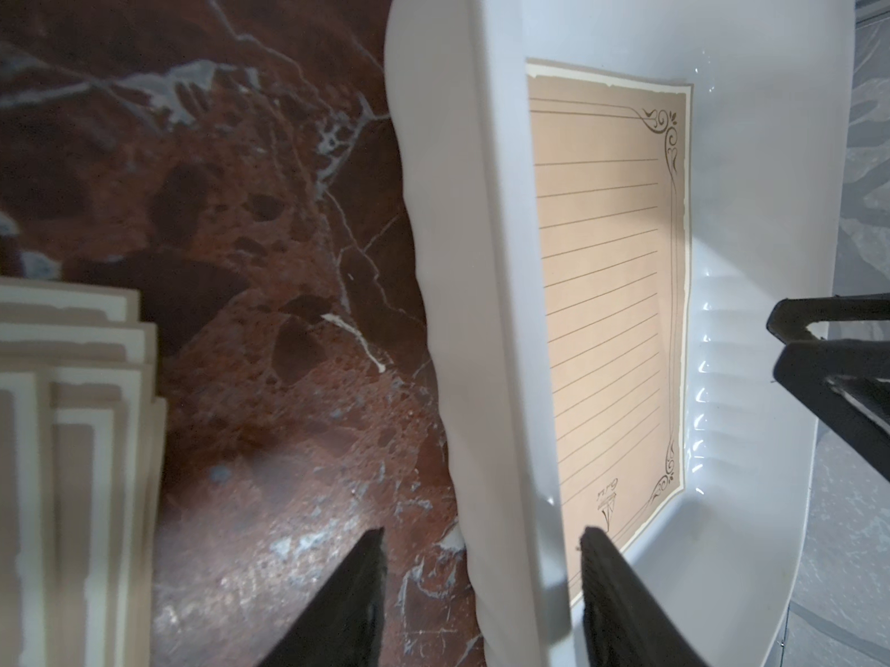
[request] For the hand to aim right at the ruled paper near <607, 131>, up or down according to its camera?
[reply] up
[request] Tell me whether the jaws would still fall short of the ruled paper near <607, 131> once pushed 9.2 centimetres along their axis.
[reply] yes
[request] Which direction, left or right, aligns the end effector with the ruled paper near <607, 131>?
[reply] right
